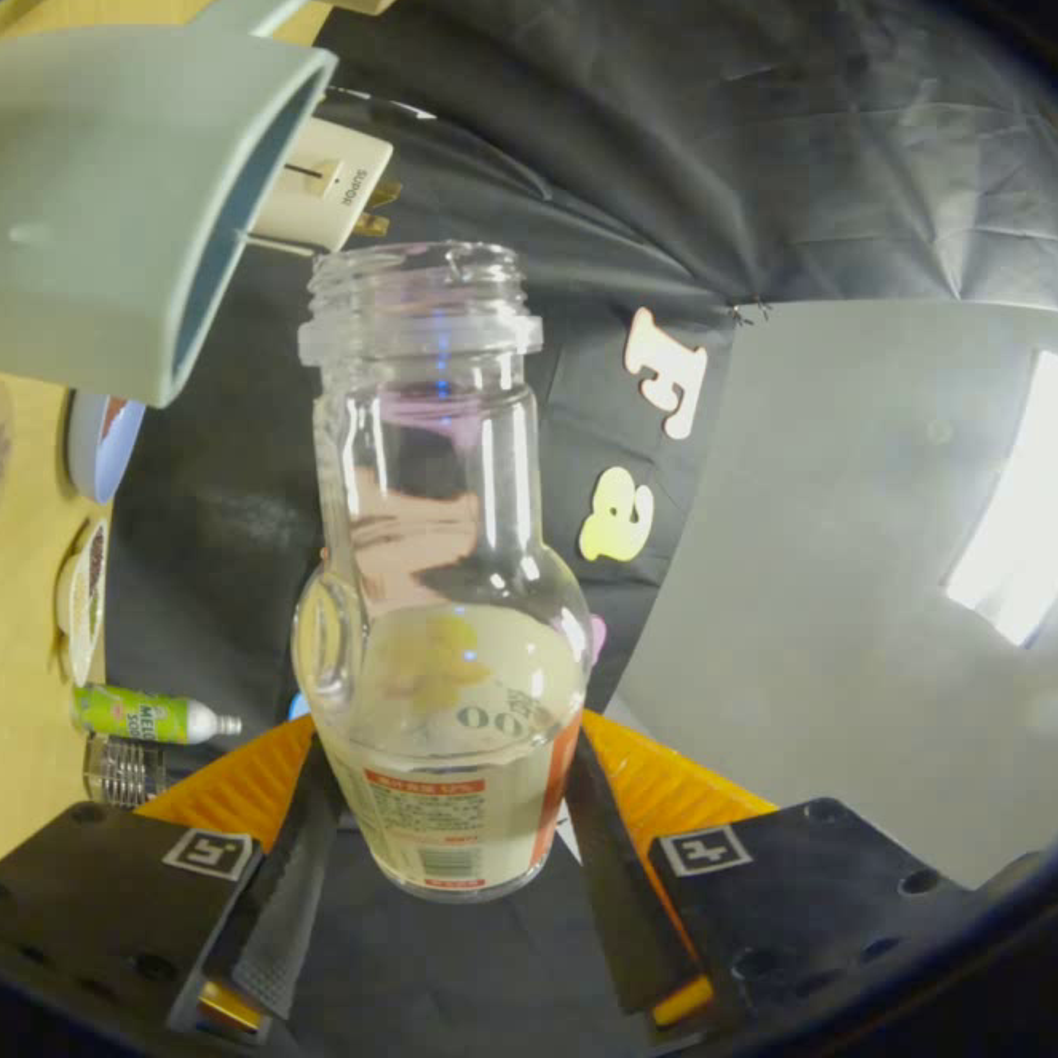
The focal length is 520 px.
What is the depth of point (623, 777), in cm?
9.7
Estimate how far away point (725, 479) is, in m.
1.424
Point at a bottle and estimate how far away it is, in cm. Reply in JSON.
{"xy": [441, 661], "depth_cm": 8.6}
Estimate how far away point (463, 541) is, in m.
0.089
